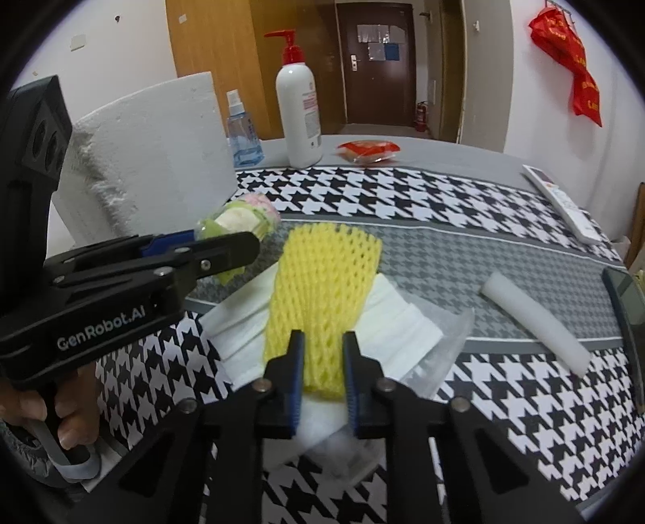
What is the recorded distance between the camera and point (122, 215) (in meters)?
0.138

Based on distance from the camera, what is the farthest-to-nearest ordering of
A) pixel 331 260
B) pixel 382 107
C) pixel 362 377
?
pixel 382 107, pixel 331 260, pixel 362 377

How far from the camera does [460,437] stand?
51 mm

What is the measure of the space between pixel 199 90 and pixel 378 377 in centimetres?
28.3

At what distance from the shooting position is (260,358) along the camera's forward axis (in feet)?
0.432

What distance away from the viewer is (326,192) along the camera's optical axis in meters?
0.260

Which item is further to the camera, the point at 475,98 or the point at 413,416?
the point at 475,98

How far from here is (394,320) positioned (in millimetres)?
132

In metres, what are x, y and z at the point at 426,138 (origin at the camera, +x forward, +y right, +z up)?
(2.603, 1.319, 1.735)

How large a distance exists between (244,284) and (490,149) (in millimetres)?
1489

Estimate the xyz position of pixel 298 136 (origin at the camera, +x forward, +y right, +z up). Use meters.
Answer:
(0.277, -0.032, 0.175)

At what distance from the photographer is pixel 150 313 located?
0.204 ft

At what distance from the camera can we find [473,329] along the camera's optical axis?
0.131 m

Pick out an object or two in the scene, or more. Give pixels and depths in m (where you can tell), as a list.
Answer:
- yellow foam net sleeve (323,290)
- red snack packet (369,149): 0.284 m
- white foam tube (532,323): 0.118 m
- remote (564,206)
- dark phone (629,306)
- pump bottle (298,117): 0.258 m

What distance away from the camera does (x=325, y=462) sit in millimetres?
93

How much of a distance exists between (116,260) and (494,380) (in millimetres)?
230

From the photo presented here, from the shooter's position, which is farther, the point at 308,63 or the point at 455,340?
the point at 308,63

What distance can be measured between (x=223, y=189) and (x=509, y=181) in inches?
15.34
